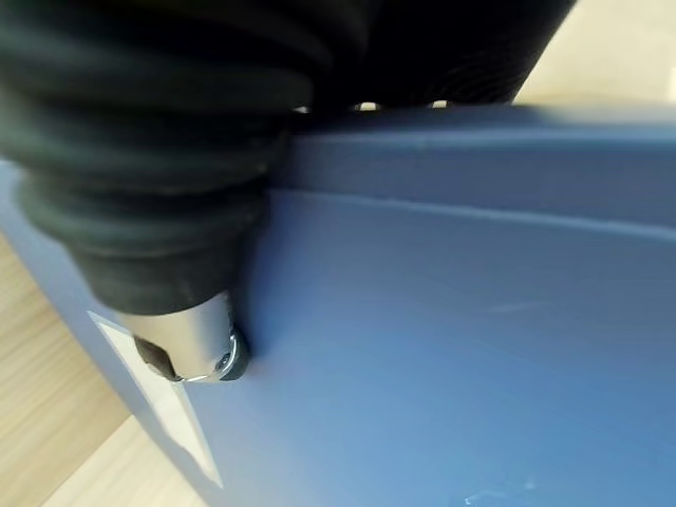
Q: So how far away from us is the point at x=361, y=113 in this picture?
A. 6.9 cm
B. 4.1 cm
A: A.
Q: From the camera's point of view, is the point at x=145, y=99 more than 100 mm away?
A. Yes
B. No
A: B.
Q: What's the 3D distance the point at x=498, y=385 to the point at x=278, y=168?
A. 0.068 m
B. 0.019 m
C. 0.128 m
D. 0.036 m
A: A.
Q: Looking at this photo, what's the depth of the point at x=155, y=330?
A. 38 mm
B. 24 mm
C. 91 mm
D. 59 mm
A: C.
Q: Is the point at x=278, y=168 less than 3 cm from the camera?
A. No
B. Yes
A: A.
